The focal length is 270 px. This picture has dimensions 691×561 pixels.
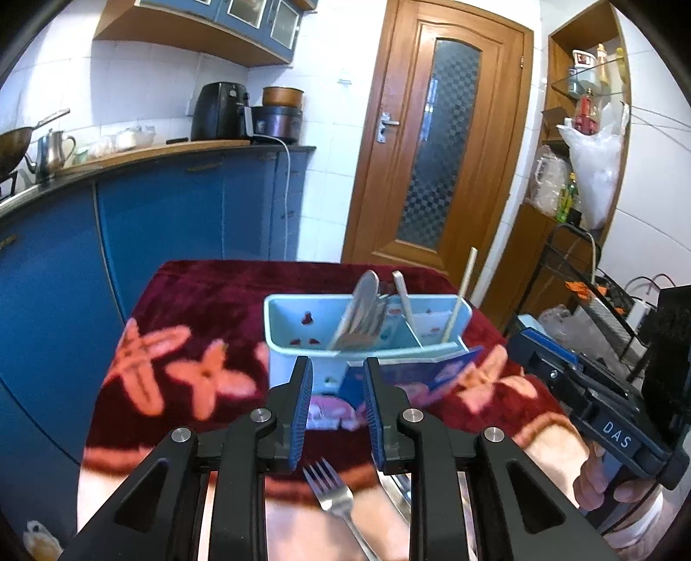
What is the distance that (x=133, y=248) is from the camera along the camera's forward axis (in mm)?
499

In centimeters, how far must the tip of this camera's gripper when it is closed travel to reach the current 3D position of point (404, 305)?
12.3

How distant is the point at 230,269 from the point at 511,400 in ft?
1.59

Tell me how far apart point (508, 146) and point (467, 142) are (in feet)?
0.82

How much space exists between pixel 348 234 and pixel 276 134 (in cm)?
72.3

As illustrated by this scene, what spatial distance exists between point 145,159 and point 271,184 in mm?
710

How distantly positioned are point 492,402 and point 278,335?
0.27 meters

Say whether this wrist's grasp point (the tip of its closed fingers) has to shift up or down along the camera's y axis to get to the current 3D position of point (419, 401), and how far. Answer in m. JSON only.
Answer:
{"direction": "down", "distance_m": 0.064}

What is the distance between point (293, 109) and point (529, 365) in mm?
1441

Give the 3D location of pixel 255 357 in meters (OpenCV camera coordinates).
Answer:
(-0.097, 0.071, 0.290)

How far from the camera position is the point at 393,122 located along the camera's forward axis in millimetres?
1183

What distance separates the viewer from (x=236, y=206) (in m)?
0.90

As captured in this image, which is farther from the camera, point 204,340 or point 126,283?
point 126,283

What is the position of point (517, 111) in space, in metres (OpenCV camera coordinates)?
(0.965, -0.995, 0.941)

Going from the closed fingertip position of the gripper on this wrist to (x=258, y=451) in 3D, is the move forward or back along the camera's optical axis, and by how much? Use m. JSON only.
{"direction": "back", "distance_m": 0.067}

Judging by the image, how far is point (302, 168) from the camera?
53.44 inches

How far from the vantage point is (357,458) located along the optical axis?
0.21 meters

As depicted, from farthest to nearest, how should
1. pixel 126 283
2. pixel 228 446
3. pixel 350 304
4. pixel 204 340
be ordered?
pixel 126 283
pixel 204 340
pixel 350 304
pixel 228 446

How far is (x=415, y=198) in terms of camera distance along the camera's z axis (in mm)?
1381

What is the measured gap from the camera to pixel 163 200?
55.0 cm

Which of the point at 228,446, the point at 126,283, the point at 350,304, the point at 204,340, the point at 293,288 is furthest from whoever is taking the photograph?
the point at 126,283

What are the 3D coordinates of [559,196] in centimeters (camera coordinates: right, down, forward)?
(99.8, -44.8, 84.3)

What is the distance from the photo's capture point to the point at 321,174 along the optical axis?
143.9cm

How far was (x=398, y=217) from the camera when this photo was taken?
145.7cm

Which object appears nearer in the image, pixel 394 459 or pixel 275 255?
pixel 394 459

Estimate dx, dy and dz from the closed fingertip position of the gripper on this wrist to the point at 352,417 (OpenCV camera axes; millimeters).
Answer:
(11, 71, 85)

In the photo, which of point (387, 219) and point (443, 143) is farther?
point (387, 219)
